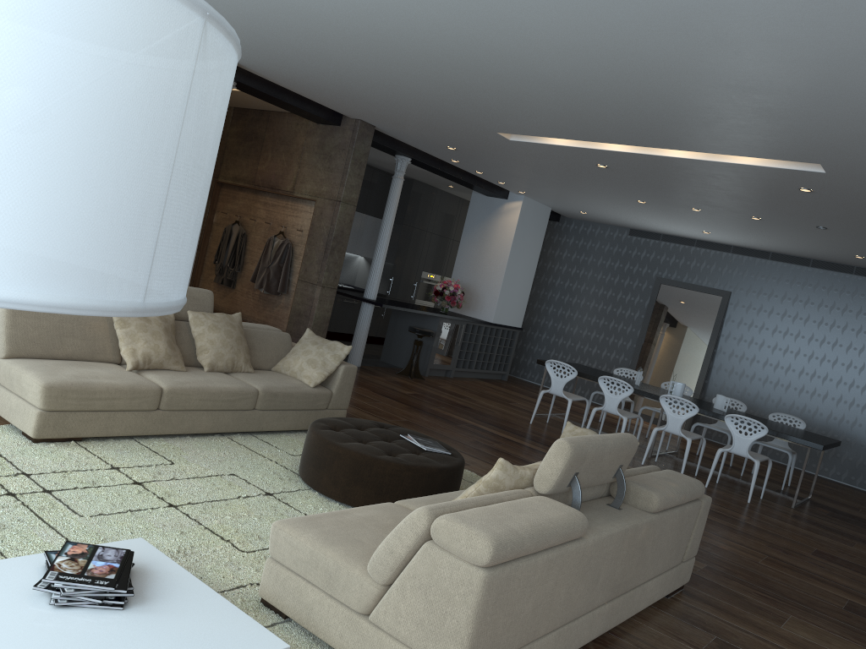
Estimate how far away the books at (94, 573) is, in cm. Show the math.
Endpoints: (51, 564), (130, 572)
True size ≈ 26.9 cm
Apparent size = √((130 − 51)² + (572 − 564)²) = 79 px
Focal length ≈ 750 px
Depth = focal length × true size / apparent size = 750 × 26.9 / 79 = 255.4 cm
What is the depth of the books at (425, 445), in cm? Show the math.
Endpoints: (400, 434), (450, 453)
True size ≈ 35.8 cm
Apparent size = √((450 − 400)² + (453 − 434)²) = 53 px
Depth = focal length × true size / apparent size = 750 × 35.8 / 53 = 506.6 cm
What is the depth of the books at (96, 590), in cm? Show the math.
Endpoints: (59, 594), (133, 588)
True size ≈ 25.3 cm
Apparent size = √((133 − 59)² + (594 − 588)²) = 74 px
Depth = focal length × true size / apparent size = 750 × 25.3 / 74 = 256.4 cm
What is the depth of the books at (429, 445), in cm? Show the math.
Endpoints: (402, 437), (445, 448)
True size ≈ 29.3 cm
Apparent size = √((445 − 402)² + (448 − 437)²) = 44 px
Depth = focal length × true size / apparent size = 750 × 29.3 / 44 = 499.4 cm
